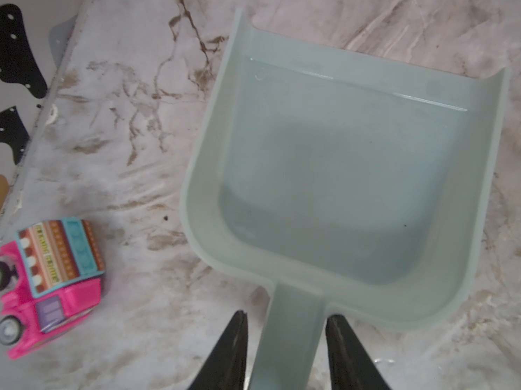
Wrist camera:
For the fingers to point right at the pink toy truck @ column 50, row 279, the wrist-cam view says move up.
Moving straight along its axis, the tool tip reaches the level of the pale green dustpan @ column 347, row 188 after 4.4 cm.
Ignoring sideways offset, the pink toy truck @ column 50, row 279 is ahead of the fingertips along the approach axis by 1.5 cm.
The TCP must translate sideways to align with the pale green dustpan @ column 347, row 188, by 3.2 cm to the right.
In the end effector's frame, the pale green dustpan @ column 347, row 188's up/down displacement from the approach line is 3.6 cm up.
